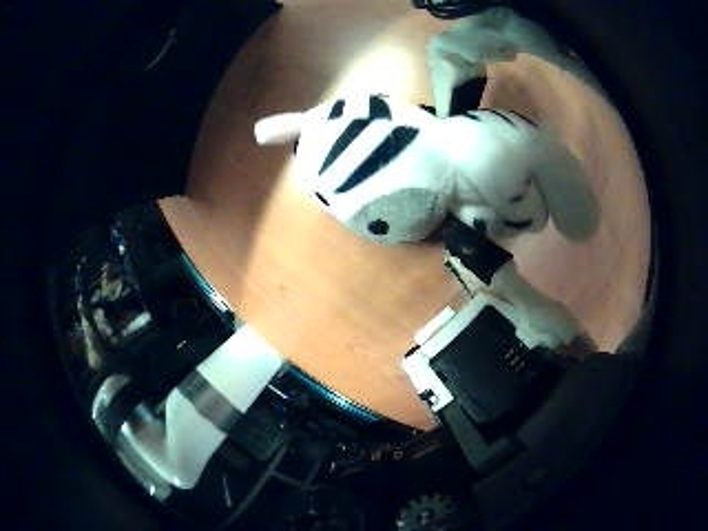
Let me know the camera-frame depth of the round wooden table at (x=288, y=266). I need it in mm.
126 millimeters.
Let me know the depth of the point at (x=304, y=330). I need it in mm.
150 millimeters.
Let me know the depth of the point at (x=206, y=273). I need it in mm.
187 millimeters.
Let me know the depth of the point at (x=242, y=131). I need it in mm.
97 millimeters.
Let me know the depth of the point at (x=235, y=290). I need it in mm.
170 millimeters.
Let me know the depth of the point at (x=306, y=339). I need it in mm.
154 millimeters.
